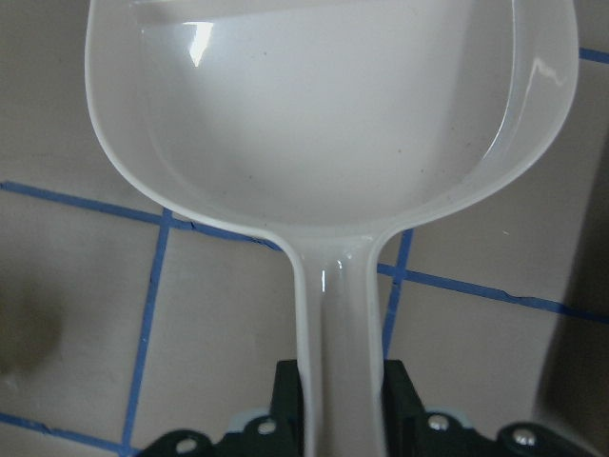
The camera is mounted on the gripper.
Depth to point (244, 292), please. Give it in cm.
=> It's 43.5 cm away.
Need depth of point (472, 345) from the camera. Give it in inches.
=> It's about 16.5 in away.
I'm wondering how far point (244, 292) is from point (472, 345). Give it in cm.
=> 22.4 cm or so.
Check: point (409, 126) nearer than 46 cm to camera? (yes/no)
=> yes
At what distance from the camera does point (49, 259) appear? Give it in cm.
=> 45.0 cm from the camera.
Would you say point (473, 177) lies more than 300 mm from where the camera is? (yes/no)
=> no
